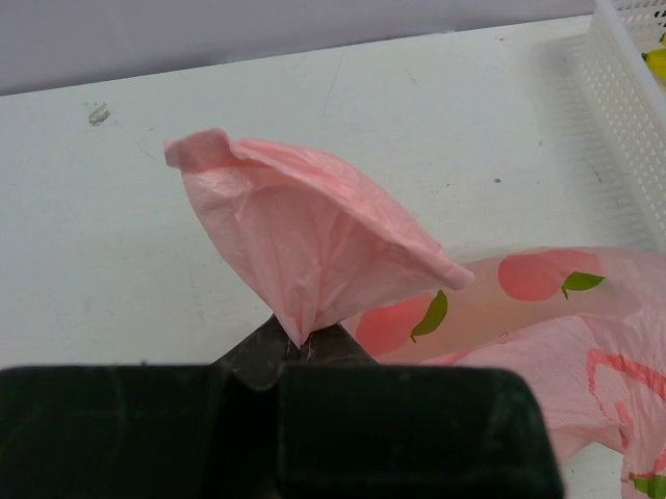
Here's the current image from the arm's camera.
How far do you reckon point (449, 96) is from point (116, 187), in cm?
40.0

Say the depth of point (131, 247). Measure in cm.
43.0

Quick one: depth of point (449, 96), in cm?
48.5

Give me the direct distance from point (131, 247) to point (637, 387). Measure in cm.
43.3

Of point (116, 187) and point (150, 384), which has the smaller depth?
point (150, 384)

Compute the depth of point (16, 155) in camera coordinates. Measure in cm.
47.1

